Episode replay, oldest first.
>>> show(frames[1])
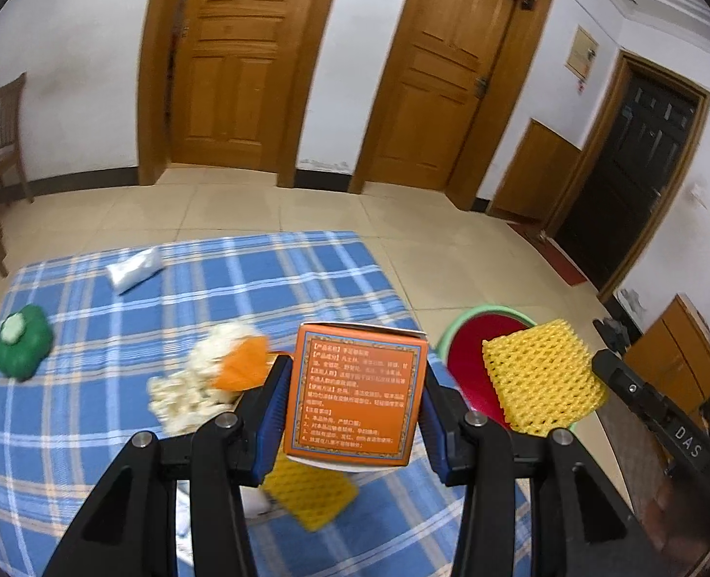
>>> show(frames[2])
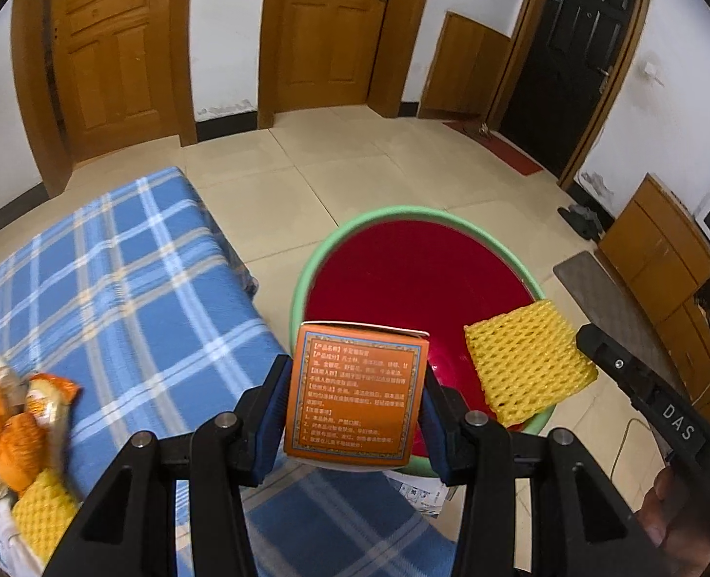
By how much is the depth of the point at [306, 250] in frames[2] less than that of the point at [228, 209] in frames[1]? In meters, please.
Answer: 0.430 metres.
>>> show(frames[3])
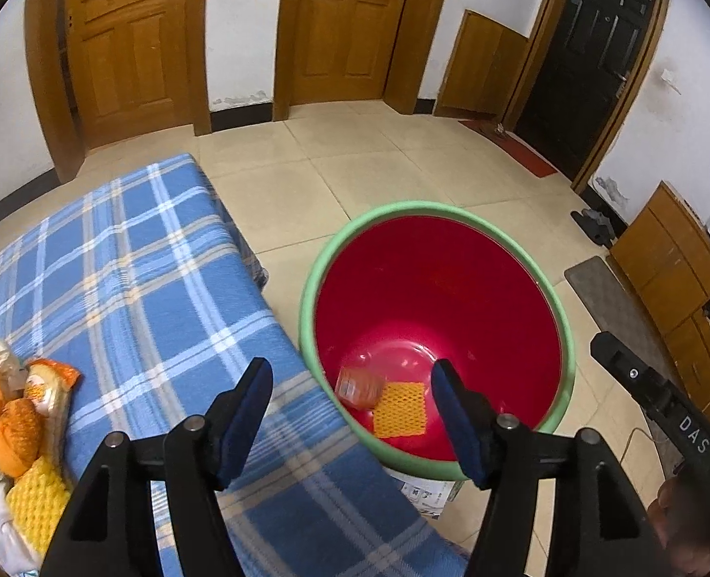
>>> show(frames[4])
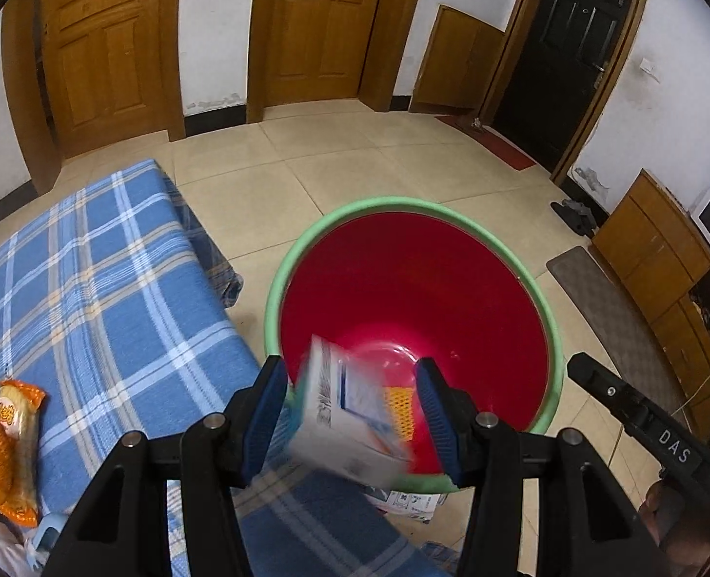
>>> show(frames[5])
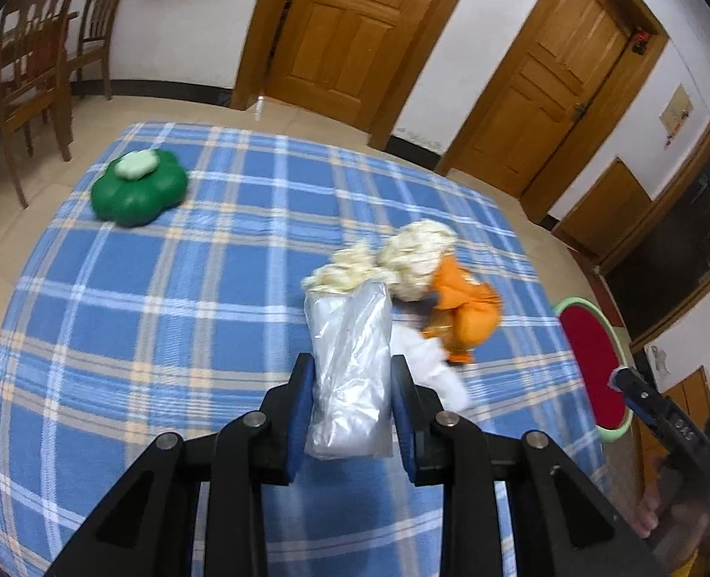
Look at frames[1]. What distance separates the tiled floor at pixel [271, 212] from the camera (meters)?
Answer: 1.487 metres.
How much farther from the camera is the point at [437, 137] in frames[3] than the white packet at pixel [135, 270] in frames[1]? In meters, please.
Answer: 1.374 metres.
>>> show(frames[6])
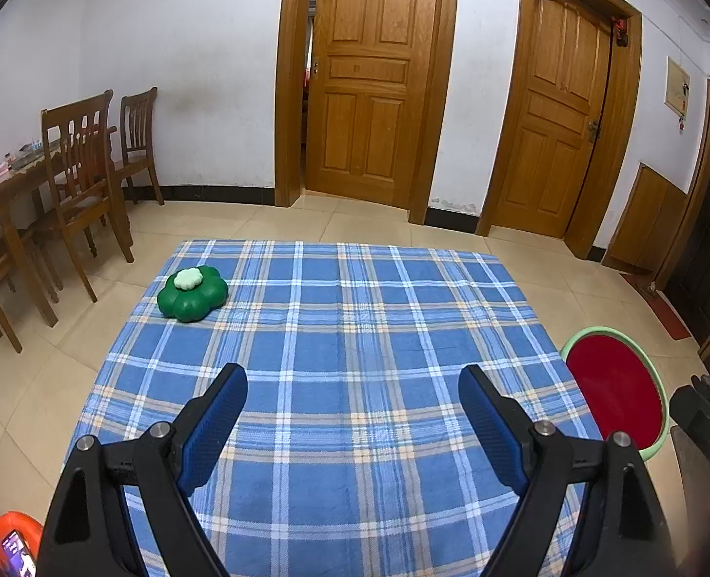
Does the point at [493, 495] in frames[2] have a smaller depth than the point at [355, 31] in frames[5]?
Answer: Yes.
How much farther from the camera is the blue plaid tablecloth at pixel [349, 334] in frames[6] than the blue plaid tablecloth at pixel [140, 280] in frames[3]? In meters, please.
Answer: 0.157 metres.
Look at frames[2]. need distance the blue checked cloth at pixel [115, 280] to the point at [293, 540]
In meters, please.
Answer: 0.219 metres.
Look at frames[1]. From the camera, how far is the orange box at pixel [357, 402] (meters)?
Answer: 0.091 metres.
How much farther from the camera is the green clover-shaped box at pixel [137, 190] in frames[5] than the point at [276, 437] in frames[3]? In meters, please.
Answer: 0.045 metres.
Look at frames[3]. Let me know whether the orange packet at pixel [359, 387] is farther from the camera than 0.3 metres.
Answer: Yes.
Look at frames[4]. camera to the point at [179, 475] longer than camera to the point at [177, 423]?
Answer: No.
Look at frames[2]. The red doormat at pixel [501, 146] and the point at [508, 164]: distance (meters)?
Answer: 0.346 metres.
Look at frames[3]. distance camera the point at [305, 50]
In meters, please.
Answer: 1.356 metres.
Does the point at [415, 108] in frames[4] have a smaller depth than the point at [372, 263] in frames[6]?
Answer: No.
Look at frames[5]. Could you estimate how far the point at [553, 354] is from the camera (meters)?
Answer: 0.276 metres.
